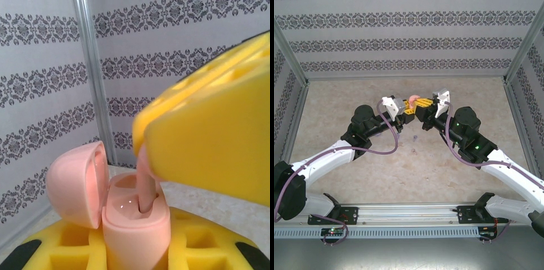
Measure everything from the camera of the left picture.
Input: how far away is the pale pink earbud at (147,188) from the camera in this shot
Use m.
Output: approx. 0.073 meters
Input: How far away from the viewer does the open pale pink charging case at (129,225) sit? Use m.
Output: approx. 0.068 meters
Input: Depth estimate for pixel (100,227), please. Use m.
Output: approx. 0.079 meters
